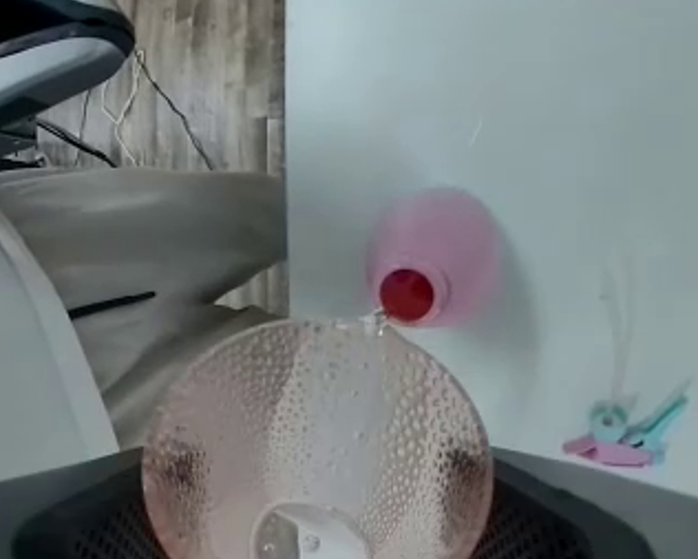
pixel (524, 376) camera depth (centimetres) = 26
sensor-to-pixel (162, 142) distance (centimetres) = 134
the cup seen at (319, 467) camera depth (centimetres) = 8
